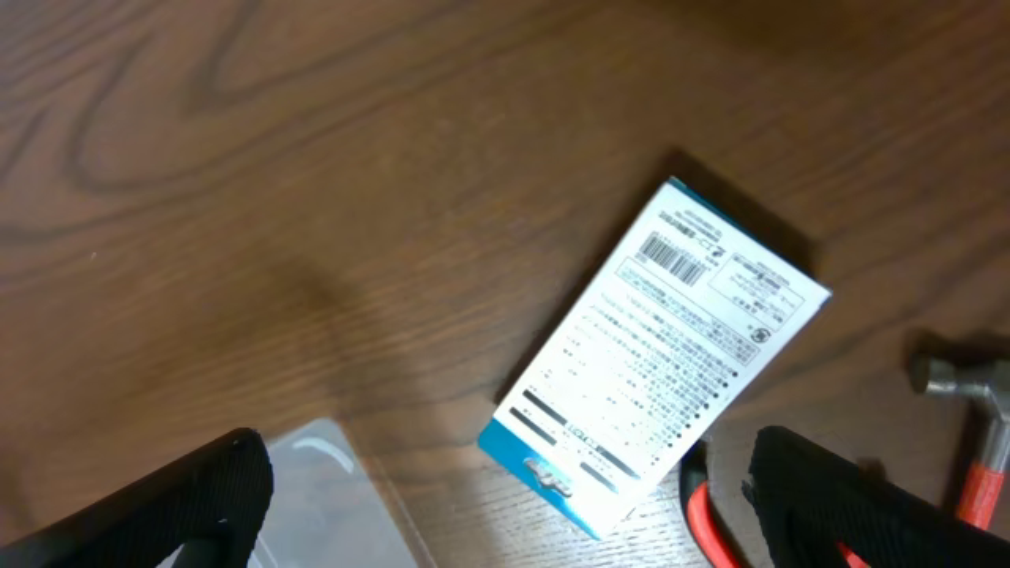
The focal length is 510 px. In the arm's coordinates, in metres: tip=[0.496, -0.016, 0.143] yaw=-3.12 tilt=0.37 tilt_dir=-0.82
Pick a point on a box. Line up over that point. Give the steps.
Box: at (696, 305)
Spot straight below the gripper: (577, 318)
Offset right in the image ≈ 0.047 m
Offset up in the image ≈ 0.009 m
Image right, in the arm's axes = (cos(yaw), sin(yaw)) = (cos(-3.12), sin(-3.12)) = (-1.000, -0.022)
Image up, in the arm's axes = (-sin(yaw), cos(yaw)) = (0.022, -1.000)
Move = offset right × image right + offset up × image up = 0.047 × (-1.000, -0.022) + 0.009 × (0.022, -1.000) = (-0.047, -0.010) m
Target = tip + move = (0.496, -0.016) + (-0.047, -0.010) = (0.449, -0.026) m
Length of the move = √((-0.047)² + (-0.010)²) = 0.048 m
Lined up to begin with (within 0.02 m)? 0.048 ≥ 0.02, so no
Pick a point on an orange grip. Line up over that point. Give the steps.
Orange grip: at (983, 483)
Spot straight below the gripper: (577, 318)
Offset right in the image ≈ 0.160 m
Offset up in the image ≈ -0.059 m
Image right, in the arm's axes = (cos(yaw), sin(yaw)) = (cos(-3.12), sin(-3.12)) = (-1.000, -0.022)
Image up, in the arm's axes = (-sin(yaw), cos(yaw)) = (0.022, -1.000)
Move = offset right × image right + offset up × image up = 0.160 × (-1.000, -0.022) + (-0.059) × (0.022, -1.000) = (-0.161, 0.055) m
Target = tip + move = (0.496, -0.016) + (-0.161, 0.055) = (0.335, 0.039) m
Length of the move = √((-0.161)² + 0.055²) = 0.170 m
Lined up to begin with (within 0.02 m)? 0.170 ≥ 0.02, so no
